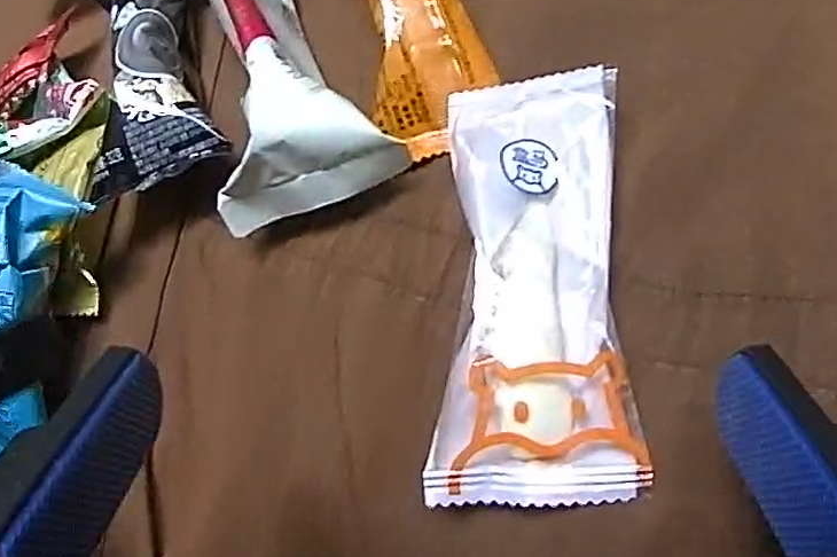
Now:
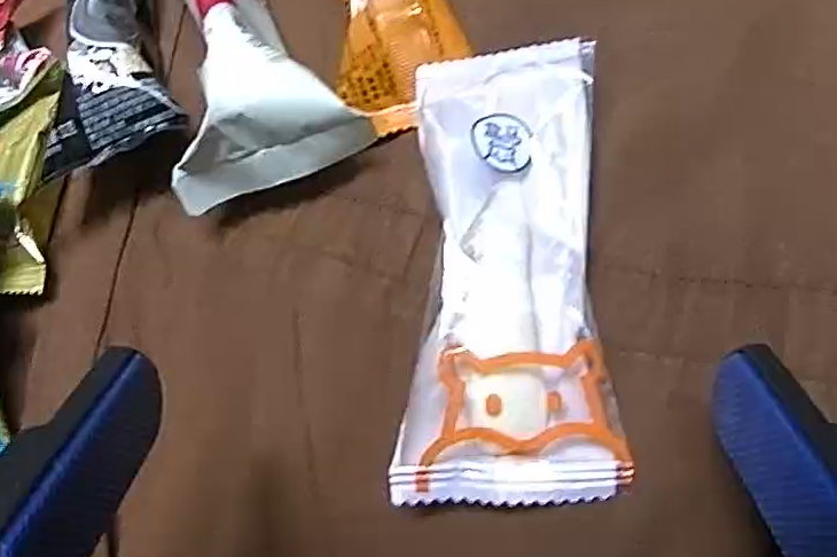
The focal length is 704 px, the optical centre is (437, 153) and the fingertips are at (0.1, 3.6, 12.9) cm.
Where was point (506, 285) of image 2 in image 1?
[533, 300]
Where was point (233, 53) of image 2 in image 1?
[274, 83]
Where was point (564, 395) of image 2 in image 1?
[588, 403]
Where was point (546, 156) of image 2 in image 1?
[571, 178]
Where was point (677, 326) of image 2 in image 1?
[694, 337]
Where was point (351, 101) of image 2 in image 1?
[387, 128]
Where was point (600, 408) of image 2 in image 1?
[621, 415]
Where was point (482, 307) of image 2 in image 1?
[510, 321]
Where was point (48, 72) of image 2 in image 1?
[96, 103]
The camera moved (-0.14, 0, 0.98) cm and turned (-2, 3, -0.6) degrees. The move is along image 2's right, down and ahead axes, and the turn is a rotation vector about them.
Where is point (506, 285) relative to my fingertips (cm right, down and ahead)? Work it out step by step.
Same point in image 1: (533, 300)
Lens distortion: too large to triangulate
Depth ≈ 13.6 cm
Right of the camera = (x − centre x) × depth ÷ focal length = (506 − 437) × 13.6 ÷ 704 = 1.3 cm
Down from the camera = (y − centre y) × depth ÷ focal length = (285 − 153) × 13.6 ÷ 704 = 2.6 cm
Offset = (right, down, depth) − fingertips = (1.3, 2.6, 13.6) − (0.1, 3.6, 12.9) = (1.2, -1.0, 0.7) cm
Is that point where the fingertips would close? maybe
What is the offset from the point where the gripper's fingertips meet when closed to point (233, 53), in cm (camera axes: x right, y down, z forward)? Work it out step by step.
Same point in image 1: (274, 83)
Lens distortion: small
Without the rotation = (274, 83) rotated by (2, -3, 0.6) degrees = (235, 55)
Disparity in x = 235 − 233 = 2 px, too small to triangulate
Depth ≈ 16.5 cm
Right of the camera ≈ -5.0 cm
Down from the camera ≈ -2.4 cm
Offset = (right, down, depth) − fingertips = (-5.0, -2.4, 16.5) − (0.1, 3.6, 12.9) = (-5.1, -6.0, 3.6) cm
Is that point where the fingertips would close? no
